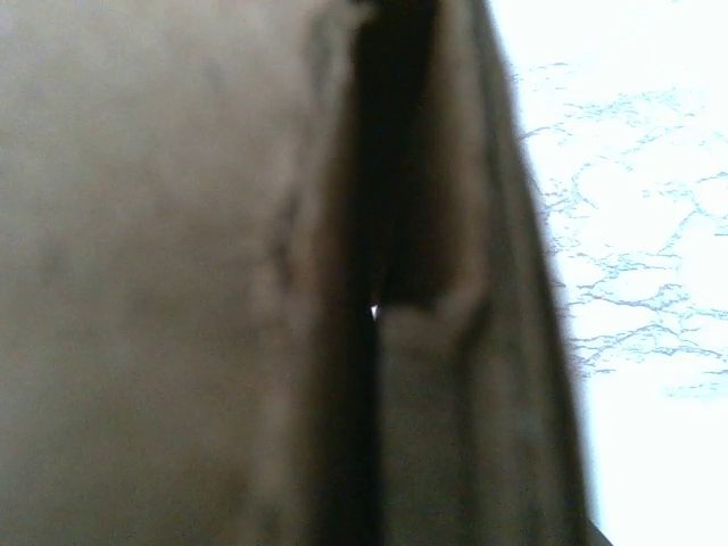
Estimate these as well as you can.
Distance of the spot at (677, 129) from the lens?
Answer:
It's 19.2 cm away.
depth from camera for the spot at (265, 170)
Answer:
Depth: 20.8 cm.
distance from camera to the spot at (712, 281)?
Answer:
Close to 17.6 cm.
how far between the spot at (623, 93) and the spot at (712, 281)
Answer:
Roughly 8.9 cm.
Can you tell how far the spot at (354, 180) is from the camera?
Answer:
Estimated at 20.5 cm.
